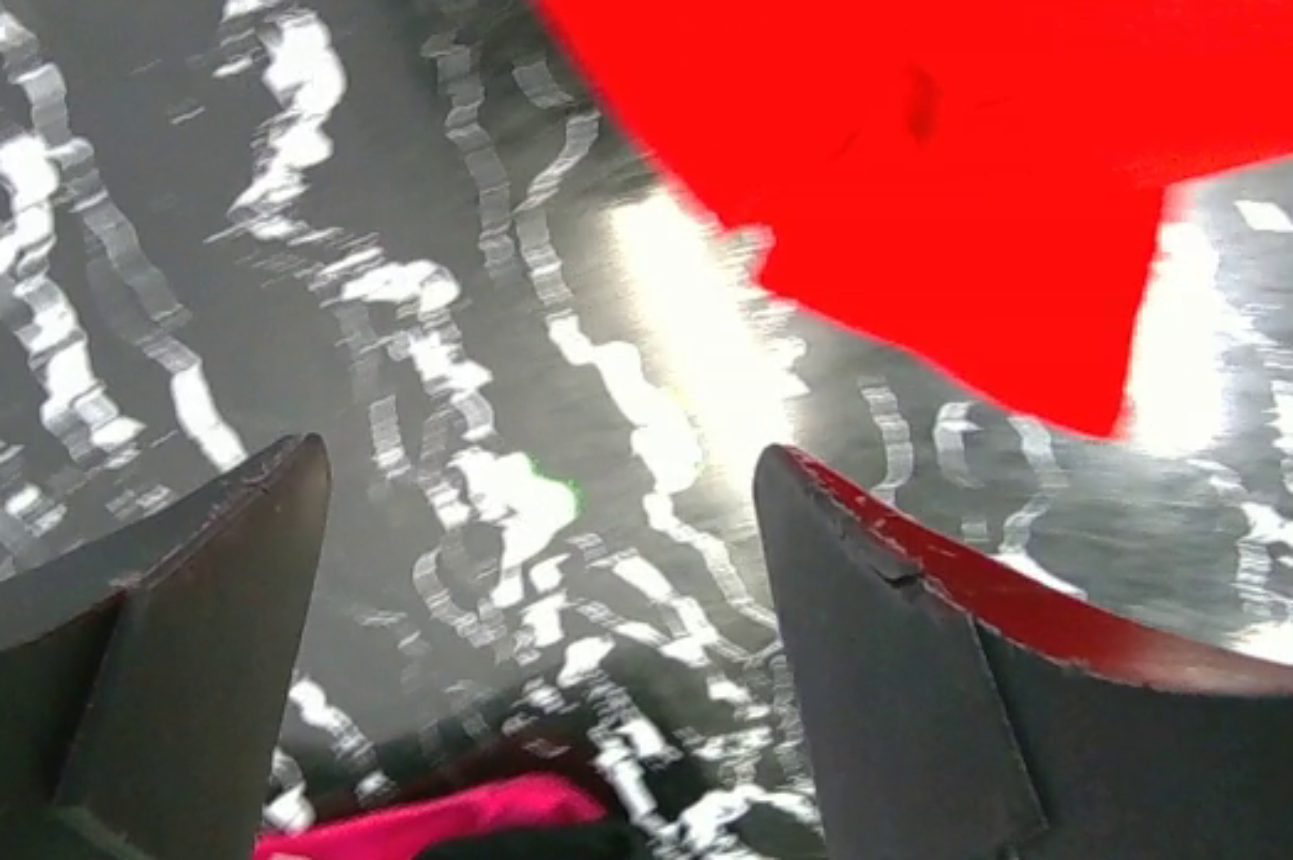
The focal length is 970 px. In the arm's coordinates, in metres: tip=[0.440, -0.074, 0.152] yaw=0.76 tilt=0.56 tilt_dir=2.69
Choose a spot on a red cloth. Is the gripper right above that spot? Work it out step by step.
Red cloth: pixel (918, 11)
Going straight down, the gripper lands at: (650, 250)
Offset right in the picture ≈ 0.063 m
Offset up in the picture ≈ 0.067 m
Picture right, in the arm's axes = (cos(yaw), sin(yaw)) = (cos(0.76), sin(0.76)) = (0.725, 0.689)
Picture up, in the arm's axes = (-sin(yaw), cos(yaw)) = (-0.689, 0.725)
Move = offset right × picture right + offset up × picture up = 0.063 × (0.725, 0.689) + 0.067 × (-0.689, 0.725) = (0.000, 0.092) m
New position = tip + move = (0.440, -0.074) + (0.000, 0.092) = (0.440, 0.018) m
Distance to move = √(0.000² + 0.092²) = 0.092 m
Lined up (within 0.02 m)? 0.092 ≥ 0.02, so no
